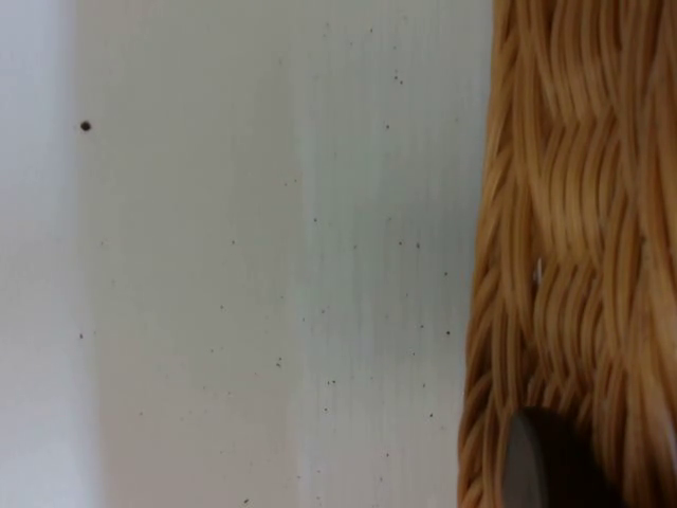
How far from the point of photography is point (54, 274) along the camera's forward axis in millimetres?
161

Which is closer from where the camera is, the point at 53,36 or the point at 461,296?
the point at 53,36

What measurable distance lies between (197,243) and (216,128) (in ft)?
0.104

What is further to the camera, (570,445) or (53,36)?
(53,36)

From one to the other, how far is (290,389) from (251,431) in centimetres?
1.6

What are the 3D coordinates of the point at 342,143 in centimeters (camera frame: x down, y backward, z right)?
(-3.5, -18.8, 0.0)

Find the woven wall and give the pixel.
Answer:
(571,243)

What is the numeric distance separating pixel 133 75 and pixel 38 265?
53mm

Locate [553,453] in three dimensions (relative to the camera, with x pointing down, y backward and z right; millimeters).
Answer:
(27, -94, 30)

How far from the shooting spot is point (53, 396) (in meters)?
0.163

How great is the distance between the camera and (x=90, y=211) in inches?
6.42

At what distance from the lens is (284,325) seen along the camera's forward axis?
0.624 ft

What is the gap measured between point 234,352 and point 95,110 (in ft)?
0.241

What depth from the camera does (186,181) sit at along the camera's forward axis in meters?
0.174

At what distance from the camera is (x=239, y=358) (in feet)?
0.608

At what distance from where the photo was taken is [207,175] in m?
0.176

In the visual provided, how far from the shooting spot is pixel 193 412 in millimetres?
180

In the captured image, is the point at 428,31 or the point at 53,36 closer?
the point at 53,36
